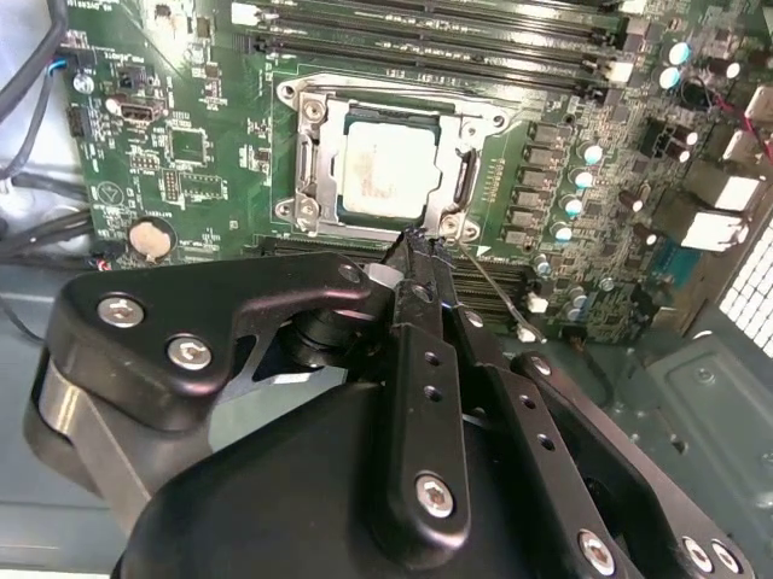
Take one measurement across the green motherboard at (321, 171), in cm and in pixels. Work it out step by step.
True size ≈ 30.7 cm
Edges: (83, 171), (759, 171)
Apparent size = 759 − 83 = 676 px
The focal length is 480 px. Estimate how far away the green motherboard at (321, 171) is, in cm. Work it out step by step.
Distance = focal length × true size ÷ apparent size = 480 × 30.7 ÷ 676 = 21.8 cm
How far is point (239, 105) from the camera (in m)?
0.21
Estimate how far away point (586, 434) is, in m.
0.10
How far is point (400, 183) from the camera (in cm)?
22.2
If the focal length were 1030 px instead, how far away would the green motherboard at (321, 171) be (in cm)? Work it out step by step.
Distance = focal length × true size ÷ apparent size = 1030 × 30.7 ÷ 676 = 46.8 cm
